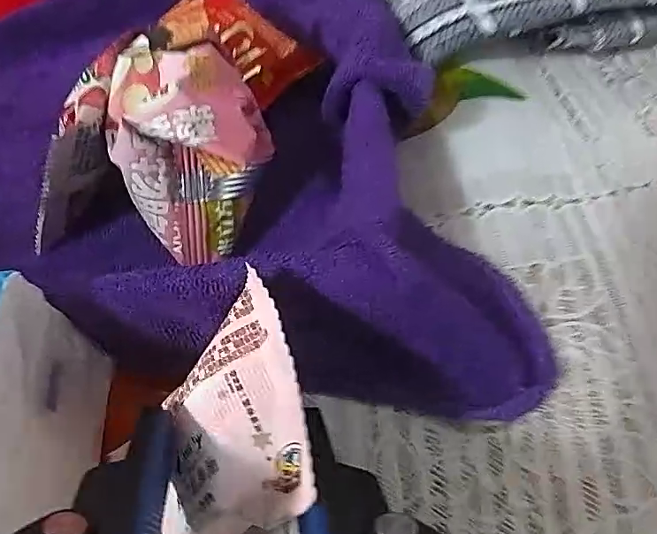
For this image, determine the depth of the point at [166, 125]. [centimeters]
14.2

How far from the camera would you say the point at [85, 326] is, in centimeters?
14.1

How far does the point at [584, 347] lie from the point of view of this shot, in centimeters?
14.2

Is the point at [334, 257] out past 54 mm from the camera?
yep

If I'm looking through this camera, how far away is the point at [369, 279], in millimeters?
122

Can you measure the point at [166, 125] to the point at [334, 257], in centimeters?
6.1

